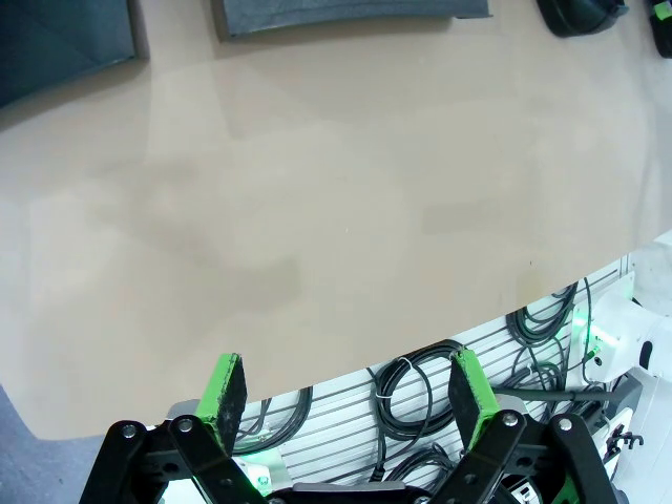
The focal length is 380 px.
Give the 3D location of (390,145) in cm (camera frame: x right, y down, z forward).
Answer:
(4.8, -9.8, 32.2)

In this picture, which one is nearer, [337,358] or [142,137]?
[142,137]

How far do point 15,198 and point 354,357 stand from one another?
0.352 m

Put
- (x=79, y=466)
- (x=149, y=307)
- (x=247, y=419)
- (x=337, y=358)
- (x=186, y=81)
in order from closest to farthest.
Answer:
(x=186, y=81)
(x=149, y=307)
(x=337, y=358)
(x=247, y=419)
(x=79, y=466)

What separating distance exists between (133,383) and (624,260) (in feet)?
2.979

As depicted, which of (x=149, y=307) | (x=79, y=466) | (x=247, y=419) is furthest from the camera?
(x=79, y=466)

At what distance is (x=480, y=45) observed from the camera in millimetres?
322

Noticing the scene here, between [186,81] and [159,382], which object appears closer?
[186,81]

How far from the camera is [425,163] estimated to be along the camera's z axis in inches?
13.18

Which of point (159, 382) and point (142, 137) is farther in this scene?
point (159, 382)

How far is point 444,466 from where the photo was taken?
61.4 centimetres

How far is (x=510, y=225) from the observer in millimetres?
377

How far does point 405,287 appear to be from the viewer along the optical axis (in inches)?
14.10

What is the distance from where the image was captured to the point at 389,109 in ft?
1.032

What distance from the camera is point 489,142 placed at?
34.8 cm

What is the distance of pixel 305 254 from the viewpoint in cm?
32.4

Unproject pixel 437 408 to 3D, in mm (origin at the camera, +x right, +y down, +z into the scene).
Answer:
(172, 256, 588)

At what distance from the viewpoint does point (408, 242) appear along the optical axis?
348 mm

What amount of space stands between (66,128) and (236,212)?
0.549ft

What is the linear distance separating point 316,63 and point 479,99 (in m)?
0.164

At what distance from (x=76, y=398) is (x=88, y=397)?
1.5cm

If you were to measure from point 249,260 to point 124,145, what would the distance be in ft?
0.470

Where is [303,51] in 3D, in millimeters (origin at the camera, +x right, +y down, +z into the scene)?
(-26, -170, 284)
